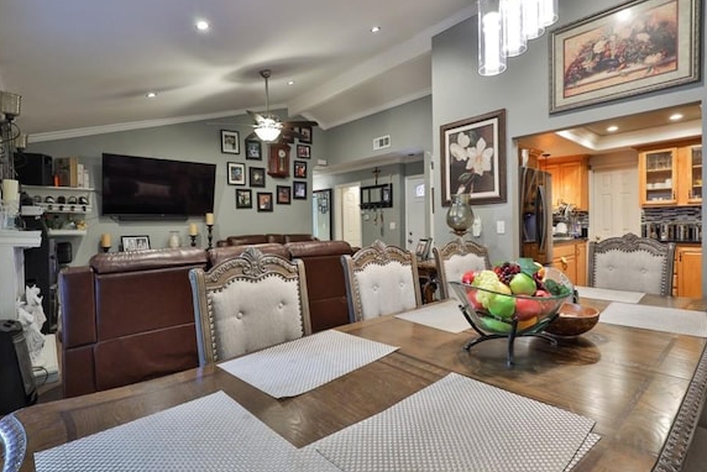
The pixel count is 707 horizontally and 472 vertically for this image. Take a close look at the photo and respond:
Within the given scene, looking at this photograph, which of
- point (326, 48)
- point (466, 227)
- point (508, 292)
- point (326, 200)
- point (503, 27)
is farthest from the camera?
point (326, 200)

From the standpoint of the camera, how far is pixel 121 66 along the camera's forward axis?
11.2ft

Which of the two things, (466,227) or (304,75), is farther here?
(304,75)

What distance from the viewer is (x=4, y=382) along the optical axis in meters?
2.38

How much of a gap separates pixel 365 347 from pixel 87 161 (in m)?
5.71

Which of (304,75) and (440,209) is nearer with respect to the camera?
(440,209)

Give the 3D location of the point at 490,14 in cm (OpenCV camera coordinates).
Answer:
(68, -111, 179)

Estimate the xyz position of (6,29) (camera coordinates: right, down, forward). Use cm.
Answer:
(-224, -134, 240)

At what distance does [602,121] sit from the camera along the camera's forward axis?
2757mm

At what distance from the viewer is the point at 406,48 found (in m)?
4.32

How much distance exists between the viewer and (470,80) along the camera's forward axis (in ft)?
11.9

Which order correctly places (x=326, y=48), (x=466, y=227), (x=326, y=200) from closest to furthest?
(x=466, y=227) → (x=326, y=48) → (x=326, y=200)

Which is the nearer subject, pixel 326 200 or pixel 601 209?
pixel 601 209

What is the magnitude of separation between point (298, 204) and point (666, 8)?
5776mm

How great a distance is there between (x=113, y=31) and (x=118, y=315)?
2082 millimetres

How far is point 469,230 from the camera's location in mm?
3683

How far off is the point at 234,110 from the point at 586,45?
5.31 m

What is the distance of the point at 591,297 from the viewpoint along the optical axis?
2001 millimetres

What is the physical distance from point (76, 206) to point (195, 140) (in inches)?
78.0

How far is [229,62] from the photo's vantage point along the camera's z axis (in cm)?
402

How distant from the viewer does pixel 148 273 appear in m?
2.47

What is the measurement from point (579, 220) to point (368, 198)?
3690 mm

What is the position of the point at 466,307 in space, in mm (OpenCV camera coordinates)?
(377, 236, 1213)
